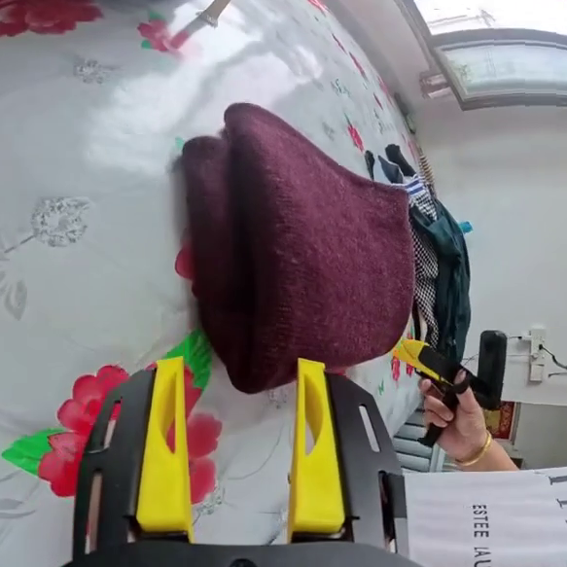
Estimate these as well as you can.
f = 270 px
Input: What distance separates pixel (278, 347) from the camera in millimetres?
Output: 178
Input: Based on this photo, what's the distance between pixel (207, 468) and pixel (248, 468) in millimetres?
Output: 48
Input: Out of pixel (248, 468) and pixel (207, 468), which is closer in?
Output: pixel (207, 468)
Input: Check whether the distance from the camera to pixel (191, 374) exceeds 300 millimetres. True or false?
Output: False
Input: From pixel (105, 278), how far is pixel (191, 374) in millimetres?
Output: 91
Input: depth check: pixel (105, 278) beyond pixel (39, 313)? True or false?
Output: True
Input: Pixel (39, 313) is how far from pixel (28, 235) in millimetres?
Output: 47
